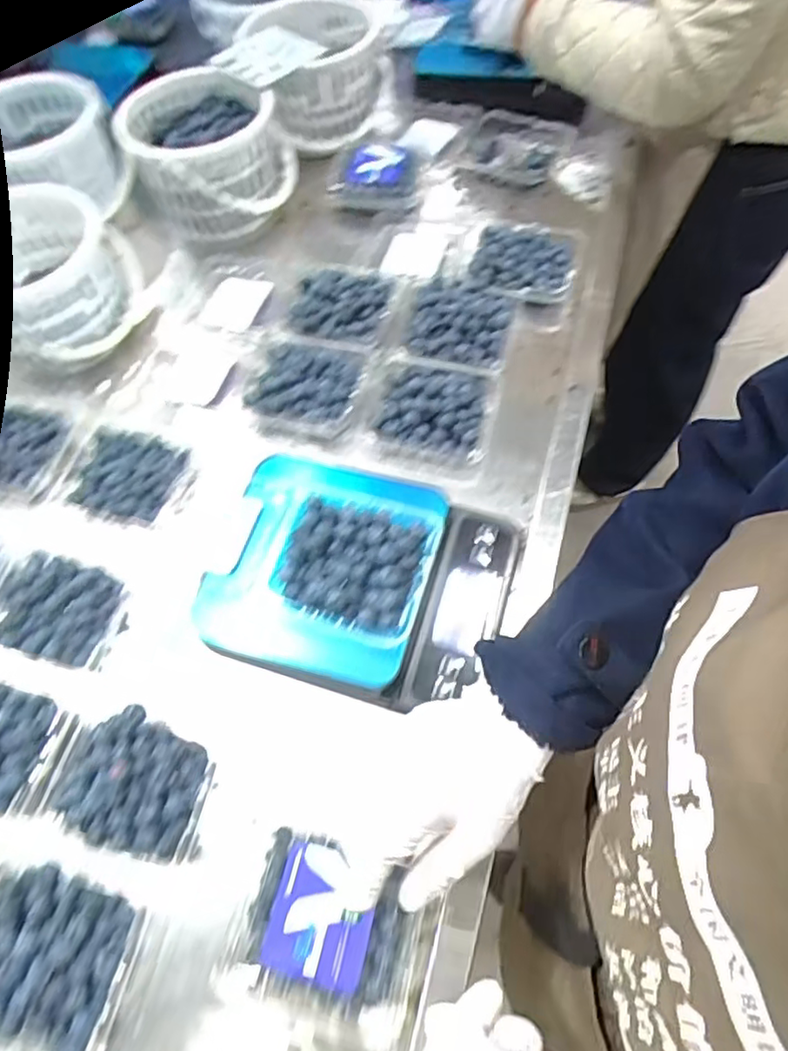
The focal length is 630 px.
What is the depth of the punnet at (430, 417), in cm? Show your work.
Edge pixels: (373, 413), (484, 431)
Actual span ≈ 11.3 cm
Span in pixels = √((484 − 373)² + (431 − 413)²) = 112 px
Depth = focal length × actual span / span in pixels = 630 × 11.3 / 112 = 63.6 cm
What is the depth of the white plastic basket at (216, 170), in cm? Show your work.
Edge pixels: (168, 73), (260, 233)
Actual span ≈ 23.1 cm
Span in pixels = √((260 − 168)² + (233 − 73)²) = 185 px
Depth = focal length × actual span / span in pixels = 630 × 23.1 / 185 = 78.7 cm
